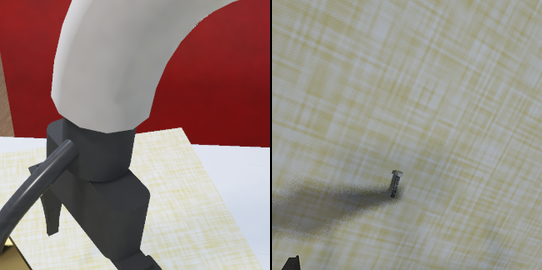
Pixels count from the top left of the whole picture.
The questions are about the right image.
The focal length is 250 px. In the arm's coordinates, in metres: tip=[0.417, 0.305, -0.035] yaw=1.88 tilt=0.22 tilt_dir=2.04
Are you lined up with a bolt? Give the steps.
Bolt: at (396, 183)
Going straight down, the gripper lands at: (393, 192)
Gap right in the picture ≈ 0.001 m
Gap up in the picture ≈ 0.007 m
Picture right, in the arm's axes = (cos(yaw), sin(yaw)) = (cos(1.88), sin(1.88)) = (-0.304, 0.953)
Picture up, in the arm's axes = (-sin(yaw), cos(yaw)) = (-0.953, -0.304)
Move = gap right × picture right + gap up × picture up = 0.001 × (-0.304, 0.953) + 0.007 × (-0.953, -0.304) = (-0.007, -0.001) m
Target = tip + move = (0.417, 0.305) + (-0.007, -0.001) = (0.410, 0.304) m
Length of the move = √((-0.007)² + (-0.001)²) = 0.007 m
Lined up (within 0.02 m)? 0.007 < 0.02, so yes
